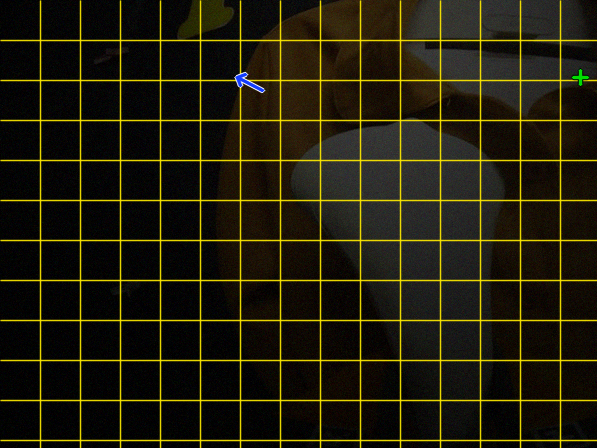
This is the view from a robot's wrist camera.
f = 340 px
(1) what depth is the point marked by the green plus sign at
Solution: 13.1 centimetres.
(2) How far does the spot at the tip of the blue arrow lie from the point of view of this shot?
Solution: 64.0 centimetres.
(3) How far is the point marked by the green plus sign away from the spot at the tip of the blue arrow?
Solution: 63.9 centimetres.
